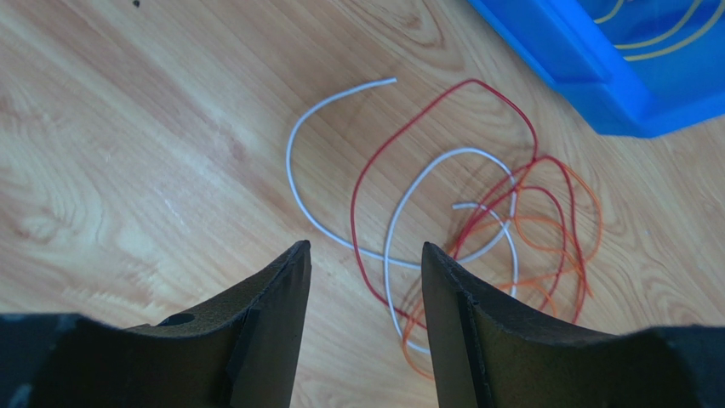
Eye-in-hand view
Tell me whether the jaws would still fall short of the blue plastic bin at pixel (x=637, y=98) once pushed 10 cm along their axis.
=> no
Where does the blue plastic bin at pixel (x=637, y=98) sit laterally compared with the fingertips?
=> right 12.6 cm
